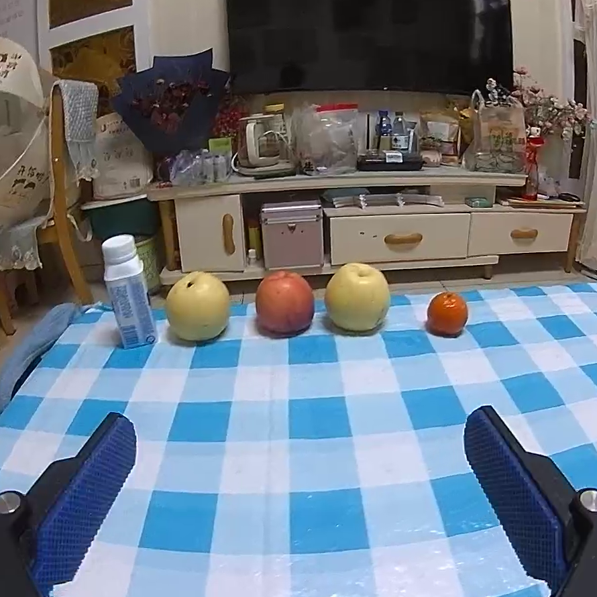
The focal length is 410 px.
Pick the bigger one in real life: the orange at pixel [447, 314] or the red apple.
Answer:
red apple
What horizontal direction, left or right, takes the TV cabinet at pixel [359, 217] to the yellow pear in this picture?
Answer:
left
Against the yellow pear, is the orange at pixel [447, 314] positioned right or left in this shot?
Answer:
right
